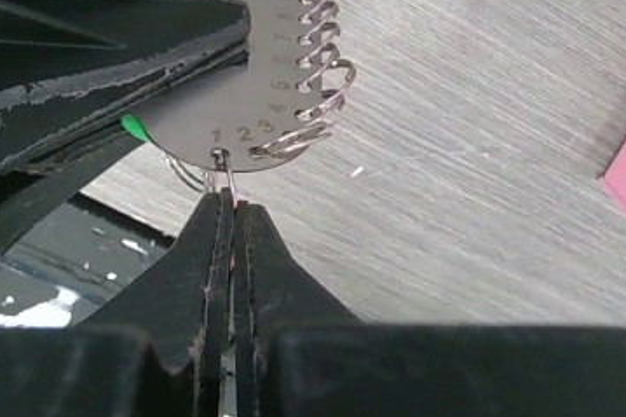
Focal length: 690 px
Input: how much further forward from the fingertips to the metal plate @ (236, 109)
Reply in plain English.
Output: For the fingertips to be even with the metal plate @ (236, 109), the arm must advance 3.0 cm.
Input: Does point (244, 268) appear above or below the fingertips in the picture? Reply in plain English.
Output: In the picture, point (244, 268) is below the fingertips.
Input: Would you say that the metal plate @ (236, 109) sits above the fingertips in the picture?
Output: Yes.
